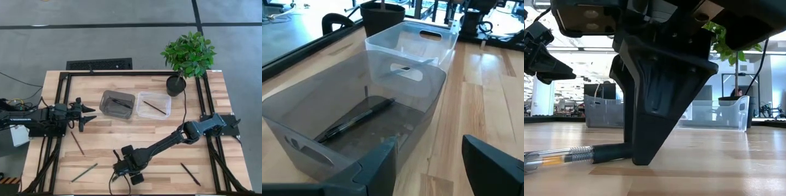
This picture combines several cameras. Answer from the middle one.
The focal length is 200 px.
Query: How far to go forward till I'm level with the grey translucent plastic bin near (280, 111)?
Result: Roughly 9.9 cm.
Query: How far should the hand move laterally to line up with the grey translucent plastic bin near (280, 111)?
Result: 14.9 cm left.
